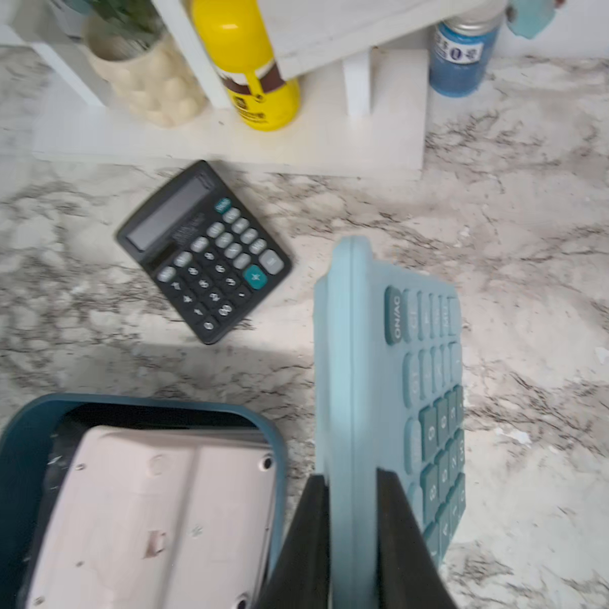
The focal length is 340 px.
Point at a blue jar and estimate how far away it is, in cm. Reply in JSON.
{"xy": [464, 39], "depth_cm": 32.5}
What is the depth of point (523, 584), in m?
0.284
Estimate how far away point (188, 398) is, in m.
0.340
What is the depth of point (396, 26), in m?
0.222
